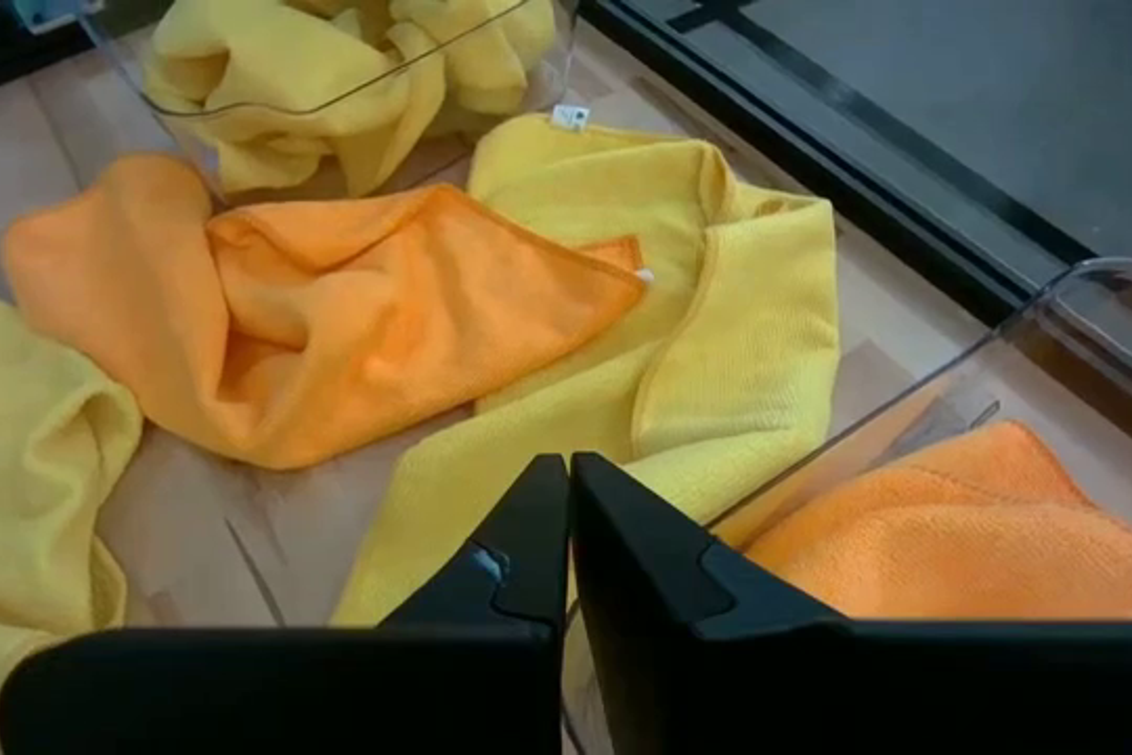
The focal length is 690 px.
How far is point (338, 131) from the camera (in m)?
0.350
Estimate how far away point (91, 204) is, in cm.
34.9
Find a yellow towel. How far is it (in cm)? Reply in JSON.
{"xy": [730, 338], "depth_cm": 31.8}
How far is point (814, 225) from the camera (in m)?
0.330
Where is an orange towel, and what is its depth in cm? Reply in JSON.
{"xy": [353, 317], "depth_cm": 31.6}
